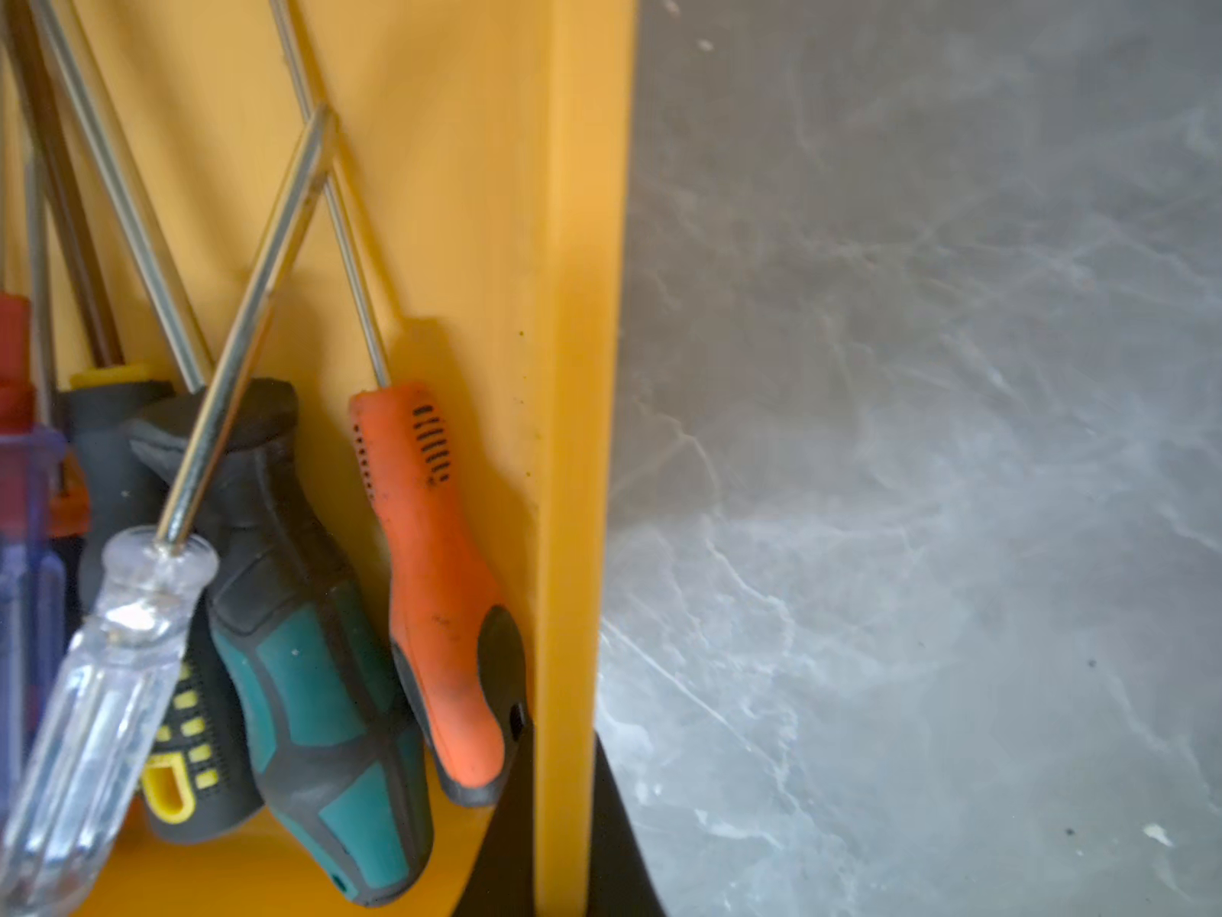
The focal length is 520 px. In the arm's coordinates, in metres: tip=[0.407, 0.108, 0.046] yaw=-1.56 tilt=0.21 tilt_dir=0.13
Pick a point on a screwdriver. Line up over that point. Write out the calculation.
Screwdriver: pixel (455, 632)
Going straight down, the gripper lands at: (549, 622)
Gap right in the image: about -0.018 m
Gap up in the image: about 0.016 m
Image right, in the arm's axes = (cos(yaw), sin(yaw)) = (cos(-1.56), sin(-1.56)) = (0.011, -1.000)
Image up, in the arm's axes = (-sin(yaw), cos(yaw)) = (1.000, 0.011)
Move = gap right * image right + gap up * image up = -0.018 * (0.011, -1.000) + 0.016 * (1.000, 0.011) = (0.016, 0.018) m
Goal = tip + move = (0.407, 0.108) + (0.016, 0.018) = (0.423, 0.126) m
Length of the move = sqrt(0.016^2 + 0.018^2) = 0.024 m
Lined up before the move (within 0.02 m)? 0.024 >= 0.02, so no
